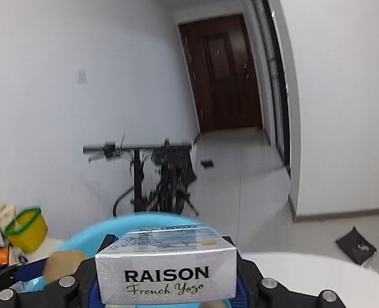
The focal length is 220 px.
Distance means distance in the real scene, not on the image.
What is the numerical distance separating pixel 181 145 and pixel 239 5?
363.2cm

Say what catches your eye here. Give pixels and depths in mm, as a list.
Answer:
- crushable RAISON carton (167, 280): 71 mm

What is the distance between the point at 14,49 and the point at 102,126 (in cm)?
80.7

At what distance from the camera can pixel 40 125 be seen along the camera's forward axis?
885 mm

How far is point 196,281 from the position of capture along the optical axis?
72 millimetres

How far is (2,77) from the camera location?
2.159 feet

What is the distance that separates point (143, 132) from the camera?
1982 mm

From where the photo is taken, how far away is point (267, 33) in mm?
2142

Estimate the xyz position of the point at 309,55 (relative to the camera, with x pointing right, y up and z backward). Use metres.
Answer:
(0.732, 0.620, -1.078)

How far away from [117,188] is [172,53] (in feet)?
7.957

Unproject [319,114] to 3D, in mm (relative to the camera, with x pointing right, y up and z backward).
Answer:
(826, 273, -1190)

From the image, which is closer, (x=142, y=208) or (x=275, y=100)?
(x=142, y=208)

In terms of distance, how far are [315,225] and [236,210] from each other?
0.704 metres

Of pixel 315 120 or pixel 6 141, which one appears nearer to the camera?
pixel 6 141

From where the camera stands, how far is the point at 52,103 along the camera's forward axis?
973mm

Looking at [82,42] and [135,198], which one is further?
[82,42]

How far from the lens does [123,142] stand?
1641 mm

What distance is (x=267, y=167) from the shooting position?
8.143ft
